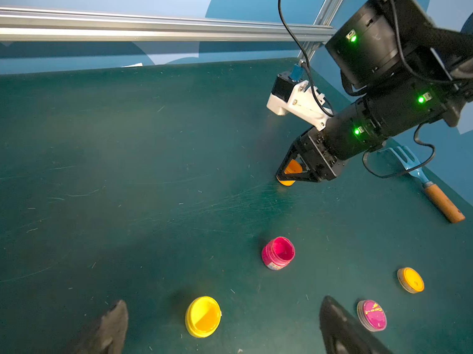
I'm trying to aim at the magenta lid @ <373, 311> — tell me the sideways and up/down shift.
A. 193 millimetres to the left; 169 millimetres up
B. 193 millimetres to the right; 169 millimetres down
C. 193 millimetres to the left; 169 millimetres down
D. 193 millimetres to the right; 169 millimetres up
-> B
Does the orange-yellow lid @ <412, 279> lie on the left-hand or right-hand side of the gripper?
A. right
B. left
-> A
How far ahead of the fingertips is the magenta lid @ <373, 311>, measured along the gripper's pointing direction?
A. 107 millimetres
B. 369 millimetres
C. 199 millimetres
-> A
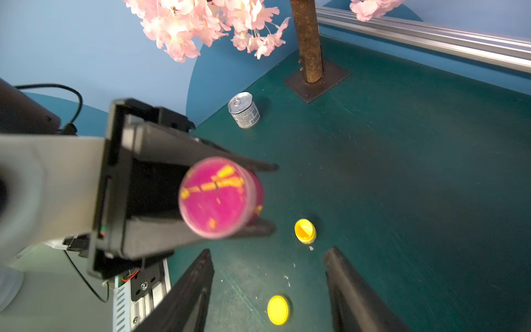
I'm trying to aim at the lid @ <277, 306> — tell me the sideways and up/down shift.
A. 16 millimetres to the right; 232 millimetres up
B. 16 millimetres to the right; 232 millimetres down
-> B
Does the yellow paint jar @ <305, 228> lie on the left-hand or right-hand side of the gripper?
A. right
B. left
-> A
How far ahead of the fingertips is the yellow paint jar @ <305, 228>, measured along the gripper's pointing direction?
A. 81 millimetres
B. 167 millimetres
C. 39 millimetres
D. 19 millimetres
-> B
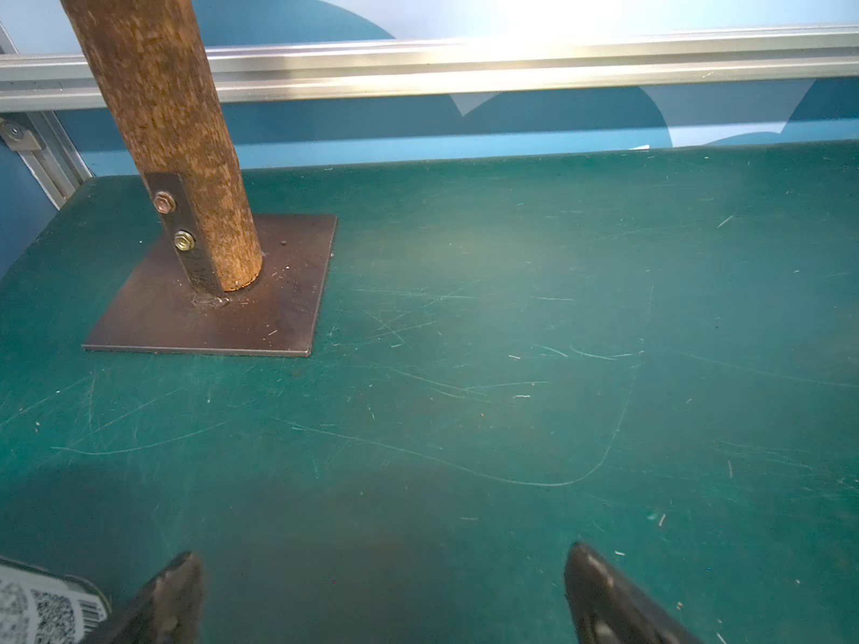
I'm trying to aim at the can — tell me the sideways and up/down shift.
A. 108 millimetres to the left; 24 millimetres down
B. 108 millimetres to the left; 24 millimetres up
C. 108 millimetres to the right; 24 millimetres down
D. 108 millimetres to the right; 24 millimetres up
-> A
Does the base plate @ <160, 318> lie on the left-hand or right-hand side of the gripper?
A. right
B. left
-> B
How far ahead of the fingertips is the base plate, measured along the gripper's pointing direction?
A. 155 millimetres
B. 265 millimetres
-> A
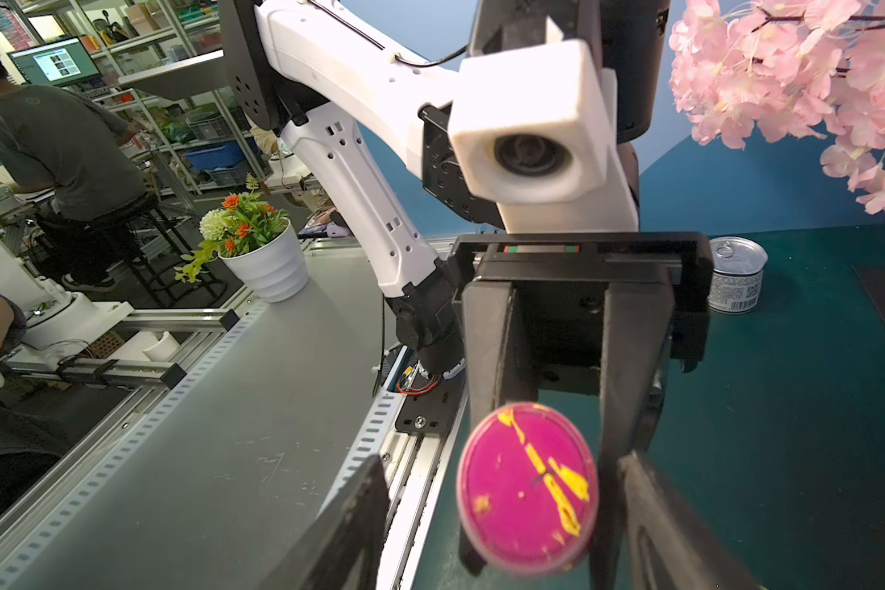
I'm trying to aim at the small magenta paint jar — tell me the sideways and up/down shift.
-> 7 millimetres to the right; 6 millimetres up
